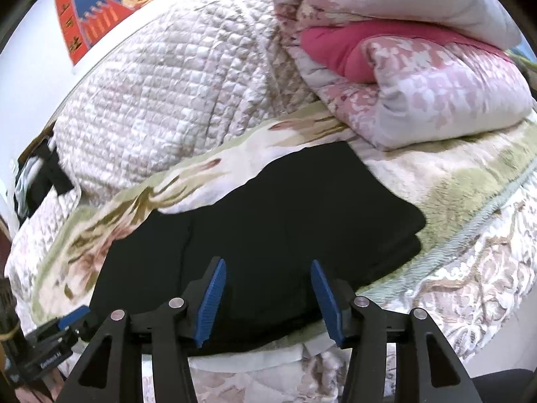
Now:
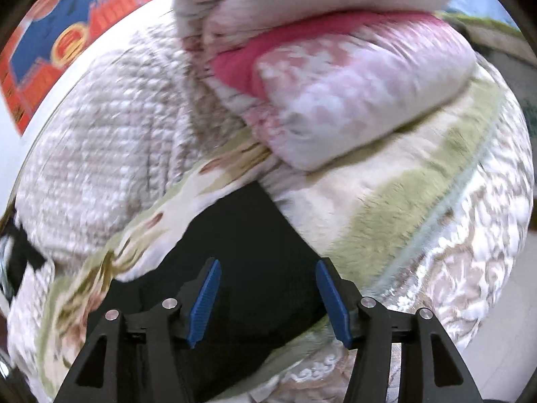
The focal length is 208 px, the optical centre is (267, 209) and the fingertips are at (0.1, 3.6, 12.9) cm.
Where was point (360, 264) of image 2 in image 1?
[436, 226]
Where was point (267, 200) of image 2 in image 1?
[356, 158]
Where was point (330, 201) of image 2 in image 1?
[411, 173]
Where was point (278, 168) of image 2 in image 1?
[356, 140]
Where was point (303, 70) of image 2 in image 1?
[409, 60]
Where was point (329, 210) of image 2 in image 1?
[411, 179]
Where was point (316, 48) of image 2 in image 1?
[419, 47]
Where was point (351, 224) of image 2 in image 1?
[429, 193]
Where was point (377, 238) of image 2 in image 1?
[451, 208]
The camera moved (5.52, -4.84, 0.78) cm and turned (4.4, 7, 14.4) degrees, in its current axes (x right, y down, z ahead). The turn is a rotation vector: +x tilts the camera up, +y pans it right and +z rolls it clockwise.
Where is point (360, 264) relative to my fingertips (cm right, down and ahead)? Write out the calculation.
Same point in image 1: (436, 226)
Lens distortion: too large to triangulate
Depth ≈ 13.7 cm
Right of the camera ≈ 6.8 cm
Down from the camera ≈ 4.0 cm
From the fingertips = (right, down, depth) - fingertips = (6.8, 4.0, 13.7) - (0.1, 3.6, 12.9) = (6.7, 0.4, 0.8) cm
Between the fingers? no
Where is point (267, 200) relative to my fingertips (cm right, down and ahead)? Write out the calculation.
Same point in image 1: (356, 158)
Lens distortion: too large to triangulate
Depth ≈ 21.1 cm
Right of the camera = (x - centre x) · depth / focal length = (267 - 267) · 21.1 / 208 = 0.0 cm
Down from the camera = (y - centre y) · depth / focal length = (200 - 209) · 21.1 / 208 = -0.9 cm
From the fingertips = (right, down, depth) - fingertips = (0.0, -0.9, 21.1) - (0.1, 3.6, 12.9) = (-0.1, -4.5, 8.2) cm
Between the fingers? no
